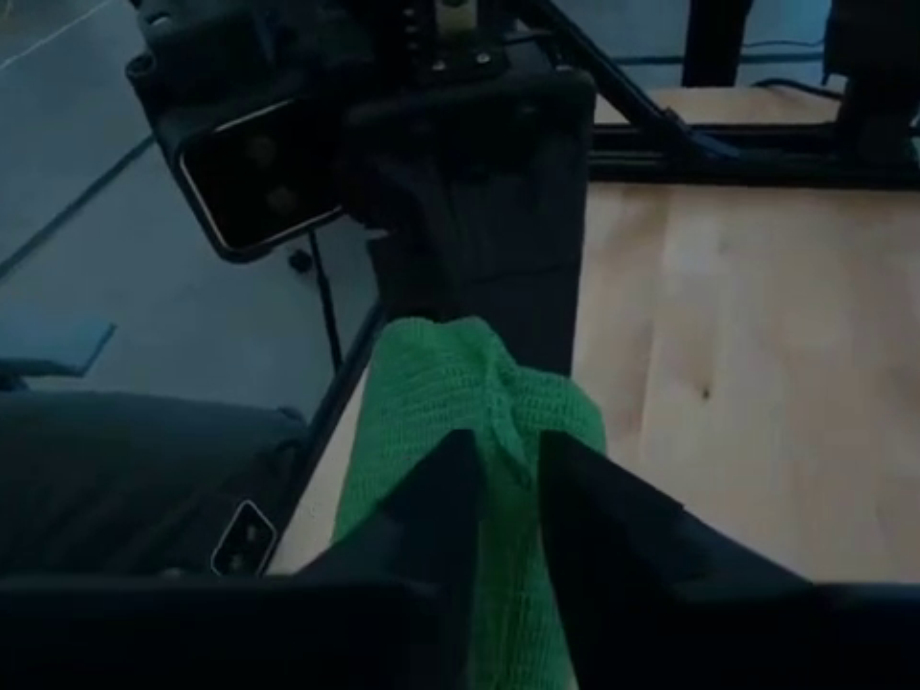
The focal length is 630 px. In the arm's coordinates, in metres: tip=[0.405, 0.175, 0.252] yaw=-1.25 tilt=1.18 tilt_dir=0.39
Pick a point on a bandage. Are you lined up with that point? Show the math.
Bandage: pixel (451, 405)
Going straight down, the gripper lands at: (508, 471)
Gap right in the image ≈ -0.009 m
Gap up in the image ≈ 0.011 m
Image right, in the arm's axes = (cos(yaw), sin(yaw)) = (cos(-1.25), sin(-1.25)) = (0.315, -0.949)
Image up, in the arm's axes = (-sin(yaw), cos(yaw)) = (0.949, 0.315)
Move = gap right * image right + gap up * image up = -0.009 * (0.315, -0.949) + 0.011 * (0.949, 0.315) = (0.008, 0.012) m
New position = tip + move = (0.405, 0.175) + (0.008, 0.012) = (0.413, 0.187) m
Distance to move = sqrt(0.008^2 + 0.012^2) = 0.014 m
Lined up (within 0.02 m)? 0.014 < 0.02, so yes
